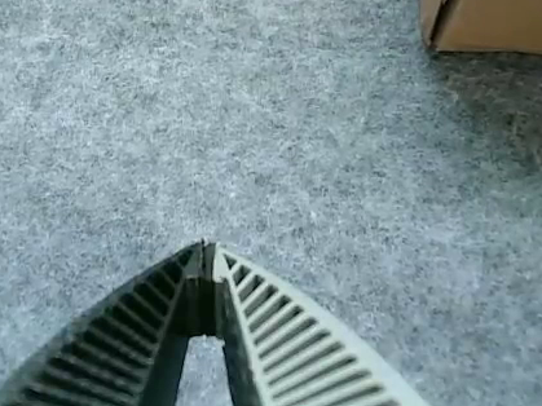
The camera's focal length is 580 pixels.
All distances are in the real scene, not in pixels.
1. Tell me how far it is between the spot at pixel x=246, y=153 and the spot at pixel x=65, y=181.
I get 2.1 inches.
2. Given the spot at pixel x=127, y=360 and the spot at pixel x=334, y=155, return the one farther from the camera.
My answer is the spot at pixel x=334, y=155.
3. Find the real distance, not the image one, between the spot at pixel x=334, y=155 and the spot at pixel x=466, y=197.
~1.5 inches
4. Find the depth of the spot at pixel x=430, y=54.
The spot at pixel x=430, y=54 sits about 7.0 inches away.
